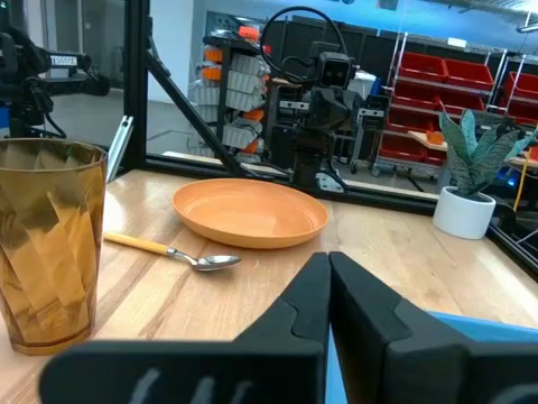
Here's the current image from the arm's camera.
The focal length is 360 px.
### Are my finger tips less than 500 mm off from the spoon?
yes

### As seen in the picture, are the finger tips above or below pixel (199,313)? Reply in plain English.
In the picture, the finger tips are above pixel (199,313).

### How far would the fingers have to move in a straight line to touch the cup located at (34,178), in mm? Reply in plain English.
213 mm, roughly.

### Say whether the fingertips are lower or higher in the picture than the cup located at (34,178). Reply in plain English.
In the picture, the fingertips appear lower than the cup located at (34,178).

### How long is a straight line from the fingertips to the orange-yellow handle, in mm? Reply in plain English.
Around 415 mm to the orange-yellow handle.

